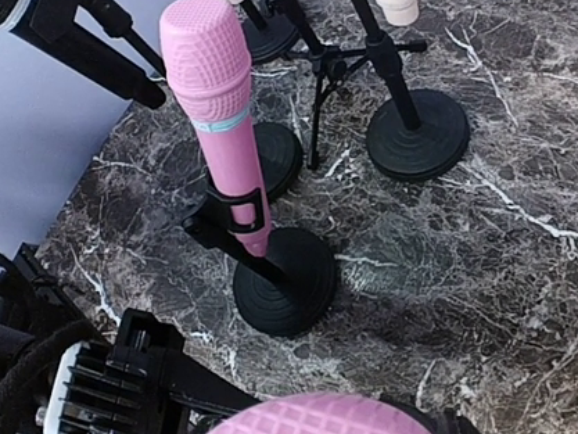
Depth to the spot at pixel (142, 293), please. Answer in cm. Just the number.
56.2
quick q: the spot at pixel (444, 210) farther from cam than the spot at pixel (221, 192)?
Yes.
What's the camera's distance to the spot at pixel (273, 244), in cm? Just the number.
48.2
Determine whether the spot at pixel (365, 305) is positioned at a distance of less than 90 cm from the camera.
Yes.
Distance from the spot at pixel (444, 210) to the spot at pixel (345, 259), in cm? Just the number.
10.6
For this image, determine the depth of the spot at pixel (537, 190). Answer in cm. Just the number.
39.7
